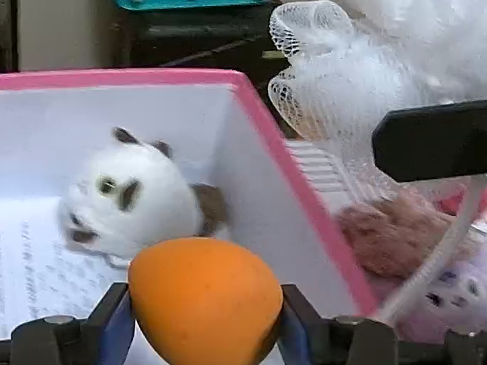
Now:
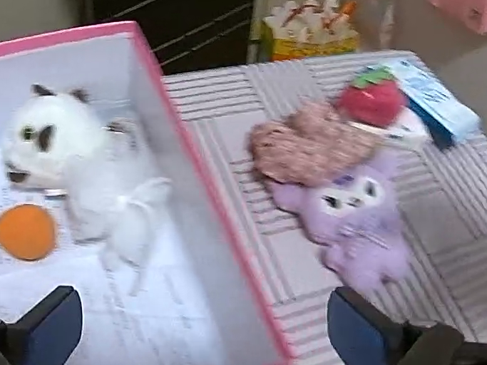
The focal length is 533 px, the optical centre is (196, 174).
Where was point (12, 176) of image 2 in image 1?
[75, 234]
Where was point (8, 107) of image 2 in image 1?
[78, 149]
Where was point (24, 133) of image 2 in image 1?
[102, 185]
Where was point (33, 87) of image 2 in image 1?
[115, 130]
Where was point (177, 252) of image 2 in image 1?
hidden
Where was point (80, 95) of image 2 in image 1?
[165, 149]
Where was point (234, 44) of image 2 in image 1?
hidden
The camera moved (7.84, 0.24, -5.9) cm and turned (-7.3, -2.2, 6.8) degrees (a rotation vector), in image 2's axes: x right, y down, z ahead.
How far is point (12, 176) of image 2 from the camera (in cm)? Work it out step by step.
In image 1: (75, 234)
Lens distortion: too large to triangulate
Depth ≈ 37.9 cm
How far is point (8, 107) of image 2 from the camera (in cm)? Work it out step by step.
In image 1: (78, 149)
Lens distortion: too large to triangulate
Depth ≈ 39.8 cm
